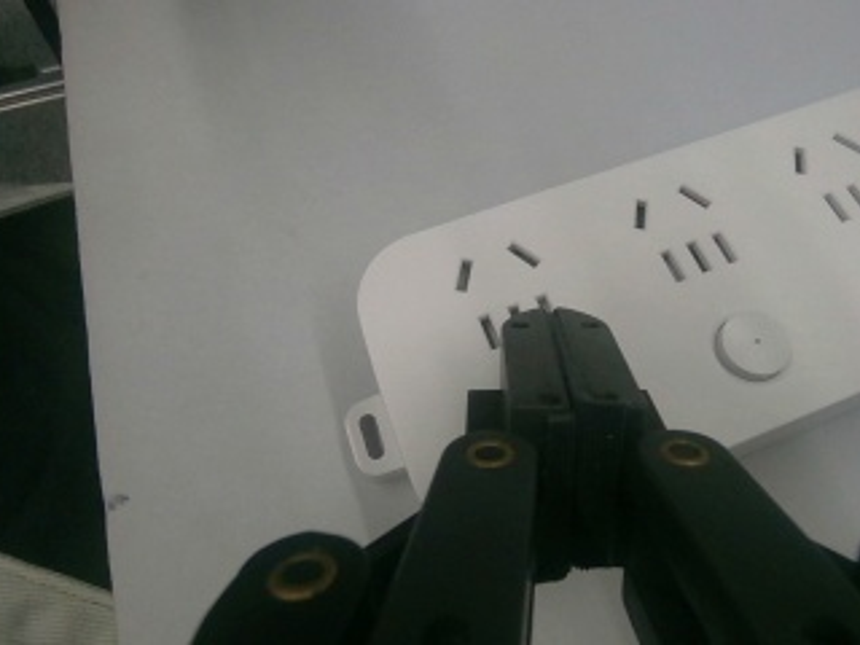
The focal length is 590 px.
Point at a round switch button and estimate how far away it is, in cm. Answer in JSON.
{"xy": [753, 345], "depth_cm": 11.7}
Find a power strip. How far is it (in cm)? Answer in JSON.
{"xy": [812, 251], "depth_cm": 12.8}
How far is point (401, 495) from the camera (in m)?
0.137
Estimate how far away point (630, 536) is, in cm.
7.2
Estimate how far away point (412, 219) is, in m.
0.169
